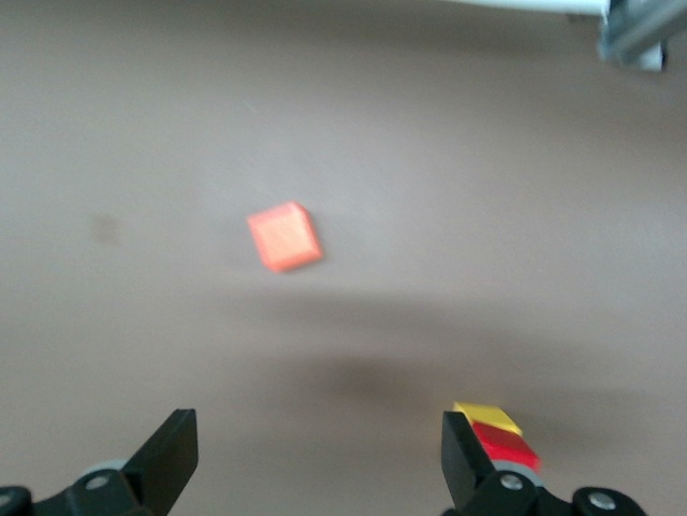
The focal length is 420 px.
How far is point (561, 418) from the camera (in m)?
0.451
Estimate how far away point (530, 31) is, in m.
0.425
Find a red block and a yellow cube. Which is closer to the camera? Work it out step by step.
Red block: at (501, 445), depth ≈ 35.8 cm
Yellow cube: at (487, 414), depth ≈ 42.4 cm
Comparison: 35.8 < 42.4
Closer to the camera: red block
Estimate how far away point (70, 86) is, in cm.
41.8
